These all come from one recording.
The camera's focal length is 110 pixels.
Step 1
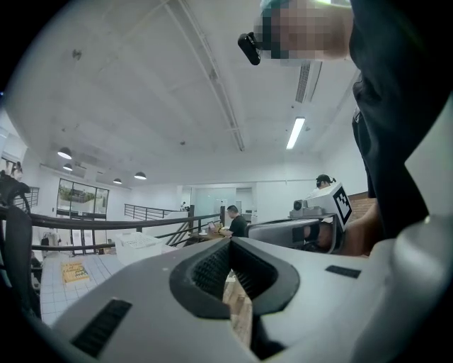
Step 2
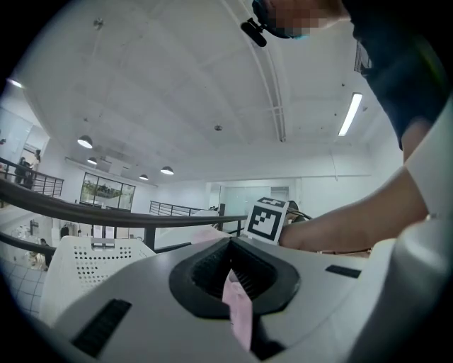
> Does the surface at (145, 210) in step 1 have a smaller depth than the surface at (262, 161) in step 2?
no
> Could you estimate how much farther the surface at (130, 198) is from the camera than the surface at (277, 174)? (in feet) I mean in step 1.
6.8
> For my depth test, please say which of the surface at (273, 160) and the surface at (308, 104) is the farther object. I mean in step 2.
surface at (273, 160)
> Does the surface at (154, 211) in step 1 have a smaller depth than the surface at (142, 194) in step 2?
yes
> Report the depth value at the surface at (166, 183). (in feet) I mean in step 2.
19.7
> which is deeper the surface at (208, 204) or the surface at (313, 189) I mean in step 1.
surface at (208, 204)
